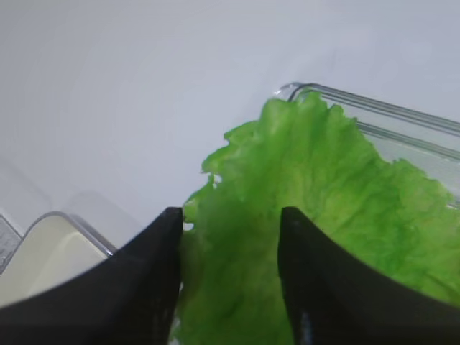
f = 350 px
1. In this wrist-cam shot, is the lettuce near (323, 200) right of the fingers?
Yes.
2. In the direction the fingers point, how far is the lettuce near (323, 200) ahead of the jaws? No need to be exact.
0.03 meters.
